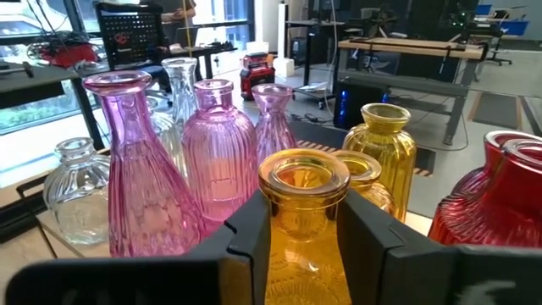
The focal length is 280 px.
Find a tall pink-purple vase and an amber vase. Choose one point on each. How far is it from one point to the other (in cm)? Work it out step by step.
Tall pink-purple vase: pixel (218, 135), depth ≈ 21.2 cm
Amber vase: pixel (303, 174), depth ≈ 10.5 cm
Difference in the image plane ≈ 5.9 cm
Depth difference = 21.2 - 10.5 = 10.7 cm
Total distance = √(difference in the image plane² + depth difference²) = √(5.9² + 10.7²) = 12.2 cm
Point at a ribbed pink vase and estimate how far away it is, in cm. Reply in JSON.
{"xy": [272, 94], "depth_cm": 25.0}
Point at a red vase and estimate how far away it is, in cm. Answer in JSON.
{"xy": [488, 216], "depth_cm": 12.3}
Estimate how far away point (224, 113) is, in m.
0.214
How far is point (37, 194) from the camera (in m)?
0.495
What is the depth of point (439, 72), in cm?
268.3
